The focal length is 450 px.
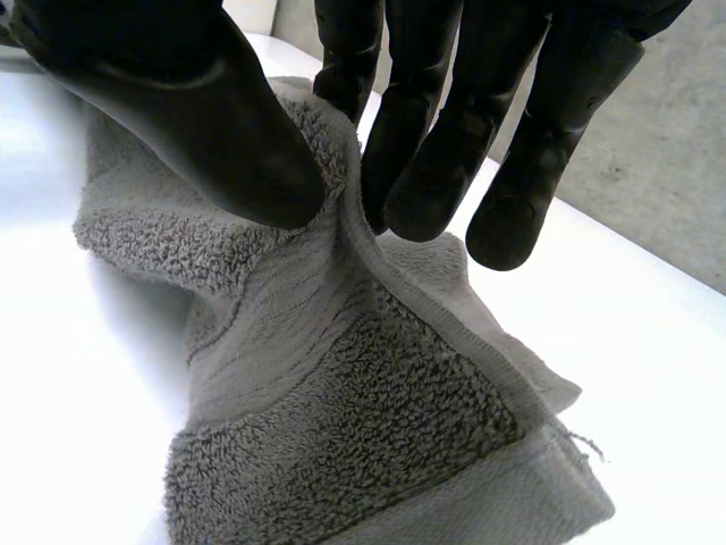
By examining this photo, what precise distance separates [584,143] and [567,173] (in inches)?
1.93

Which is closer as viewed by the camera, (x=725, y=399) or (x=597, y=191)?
(x=725, y=399)

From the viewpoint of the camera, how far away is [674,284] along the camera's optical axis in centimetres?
57.6

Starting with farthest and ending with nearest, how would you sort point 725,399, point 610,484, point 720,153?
point 720,153 > point 725,399 > point 610,484

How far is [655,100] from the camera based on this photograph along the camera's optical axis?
23.64 inches

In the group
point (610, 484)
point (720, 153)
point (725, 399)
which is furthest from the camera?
point (720, 153)

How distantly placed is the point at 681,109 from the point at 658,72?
5.9cm

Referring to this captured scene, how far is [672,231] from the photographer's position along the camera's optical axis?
62.6 cm

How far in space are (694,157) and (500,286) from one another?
390mm

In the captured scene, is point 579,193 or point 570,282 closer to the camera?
point 570,282

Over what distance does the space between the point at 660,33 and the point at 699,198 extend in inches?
8.78

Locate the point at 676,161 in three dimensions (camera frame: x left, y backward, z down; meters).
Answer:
(-0.433, -0.603, -0.146)

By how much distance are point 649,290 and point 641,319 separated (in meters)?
0.09

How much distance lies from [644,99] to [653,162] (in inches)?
3.45

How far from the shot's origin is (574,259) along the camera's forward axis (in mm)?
535

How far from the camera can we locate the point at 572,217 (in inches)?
25.81

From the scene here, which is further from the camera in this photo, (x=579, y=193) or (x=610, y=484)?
(x=579, y=193)

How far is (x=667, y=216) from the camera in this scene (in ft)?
2.05

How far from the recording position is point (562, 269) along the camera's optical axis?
1.637ft

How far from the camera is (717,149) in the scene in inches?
22.54

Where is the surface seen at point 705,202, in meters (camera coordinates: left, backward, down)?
(-0.465, -0.594, -0.089)

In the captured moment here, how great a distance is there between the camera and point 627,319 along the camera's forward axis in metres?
0.45

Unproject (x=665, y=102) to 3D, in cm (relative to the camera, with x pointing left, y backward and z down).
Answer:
(-41.1, -59.4, -22.3)
